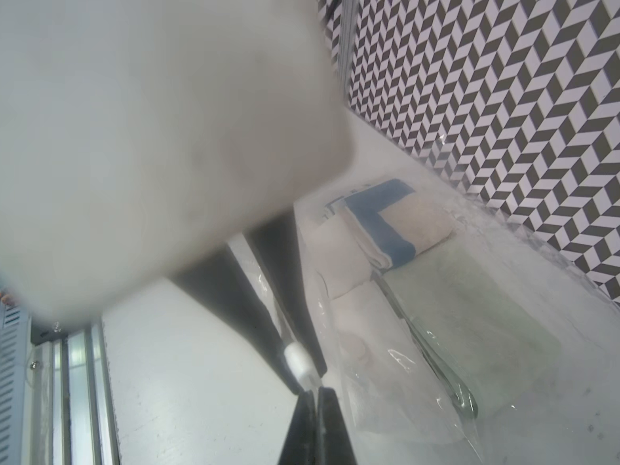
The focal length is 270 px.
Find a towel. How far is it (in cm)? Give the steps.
Pixel: (395, 221)
Edge pixels: (369, 187), (420, 252)
Apparent span = √((420 − 369)² + (252 − 187)²) = 83 px
True span ≈ 16.9 cm
Depth = focal length × true span / apparent span = 270 × 16.9 / 83 = 55.0 cm
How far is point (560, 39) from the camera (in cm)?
36.8
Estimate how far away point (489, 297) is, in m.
0.43
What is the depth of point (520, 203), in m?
0.48
